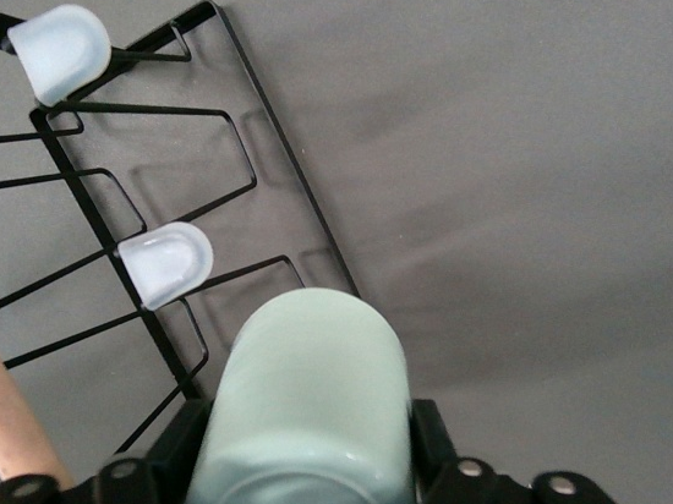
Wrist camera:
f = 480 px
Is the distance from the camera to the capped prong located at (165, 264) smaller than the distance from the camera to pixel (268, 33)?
yes

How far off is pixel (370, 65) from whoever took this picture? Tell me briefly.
Roughly 25.9 centimeters from the viewpoint.

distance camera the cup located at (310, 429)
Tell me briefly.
Somewhere near 12.0 centimeters.

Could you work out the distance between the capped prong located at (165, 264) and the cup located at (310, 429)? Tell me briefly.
Roughly 5.9 centimeters.

